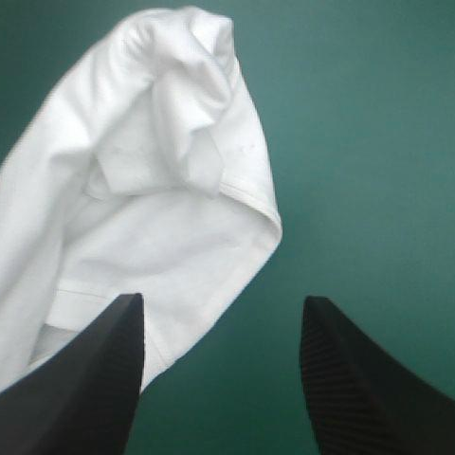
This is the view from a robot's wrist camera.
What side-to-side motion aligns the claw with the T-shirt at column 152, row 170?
left by 1.2in
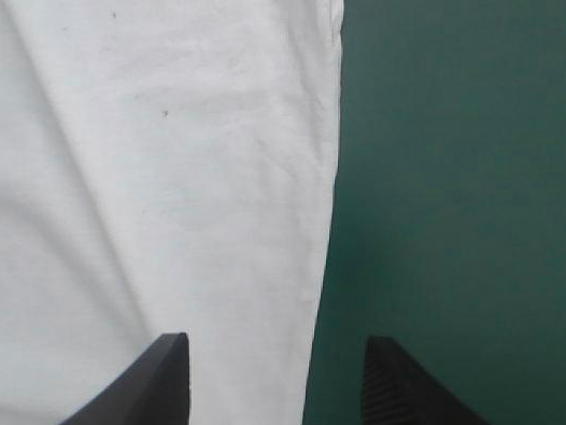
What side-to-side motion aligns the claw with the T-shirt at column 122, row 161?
left by 3.0in
